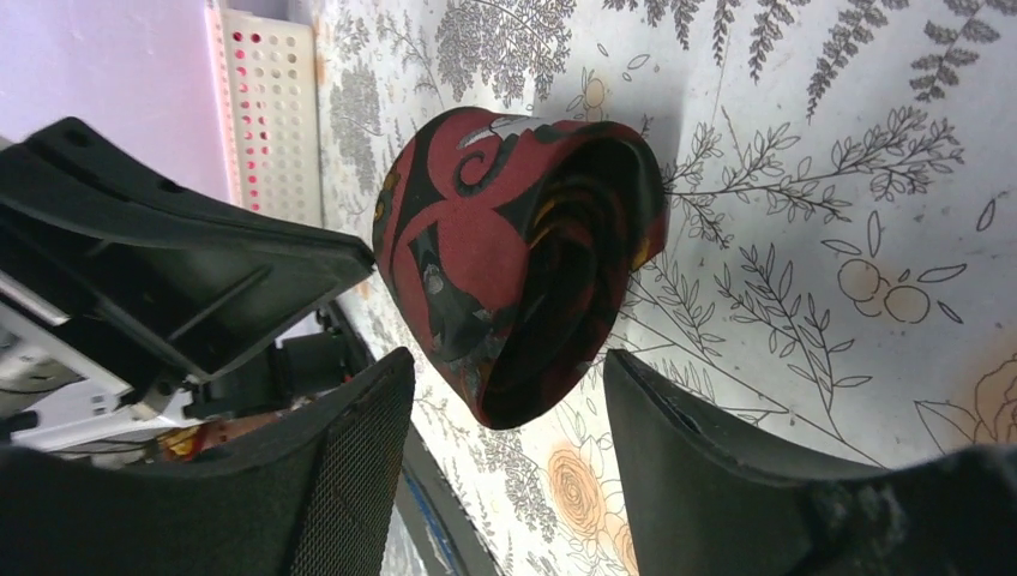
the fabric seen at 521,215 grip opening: 9.3 centimetres
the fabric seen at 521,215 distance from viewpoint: 13.8 centimetres
